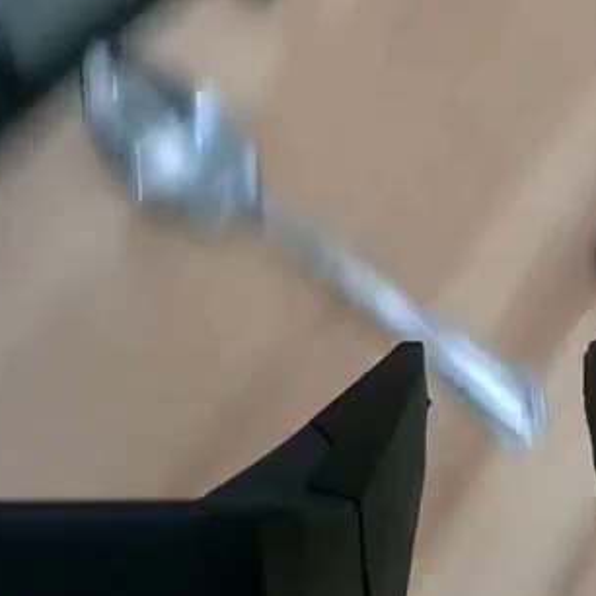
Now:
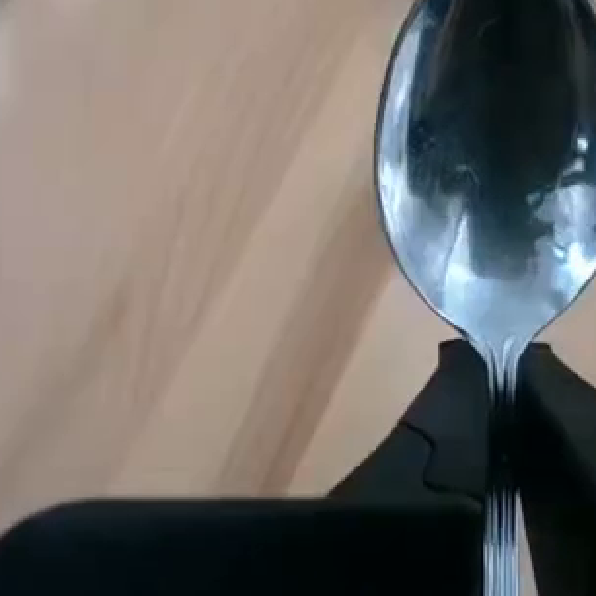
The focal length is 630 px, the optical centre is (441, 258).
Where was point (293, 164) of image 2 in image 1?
[485, 249]
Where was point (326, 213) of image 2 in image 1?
[507, 299]
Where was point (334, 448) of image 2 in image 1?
[485, 515]
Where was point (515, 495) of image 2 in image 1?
on the gripper
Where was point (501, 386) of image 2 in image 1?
on the gripper
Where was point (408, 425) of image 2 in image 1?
on the gripper
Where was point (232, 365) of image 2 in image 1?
hidden
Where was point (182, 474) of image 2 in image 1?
hidden
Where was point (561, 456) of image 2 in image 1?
on the gripper
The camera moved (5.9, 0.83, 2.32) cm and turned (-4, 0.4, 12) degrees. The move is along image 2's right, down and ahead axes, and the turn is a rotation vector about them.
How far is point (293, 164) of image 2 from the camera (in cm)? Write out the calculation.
In image 1: (485, 249)
Lens distortion: small
With the camera's turn undone = (485, 249) rotated by (4, -0.4, -12) degrees = (473, 197)
Disparity in x = 473 − 293 = 180 px
Pixels from centre = 473 − 441 = 32 px
Depth = (focal length × move right − pixels from centre × move ahead) / disparity = (630 × 5.9 − 32 × 2.32) / 180 = (3717 − 74.24) / 180 = 3642.76 / 180 = 20.2 cm
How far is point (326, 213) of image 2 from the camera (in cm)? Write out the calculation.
In image 1: (507, 299)
Lens distortion: small
With the camera's turn undone = (507, 299) rotated by (4, -0.4, -12) degrees = (505, 241)
Disparity in x = 505 − 326 = 179 px
Pixels from centre = 505 − 441 = 64 px
Depth = (focal length × move right − pixels from centre × move ahead) / disparity = (630 × 5.9 − 64 × 2.32) / 179 = (3717 − 148.48) / 179 = 3568.52 / 179 = 19.9 cm
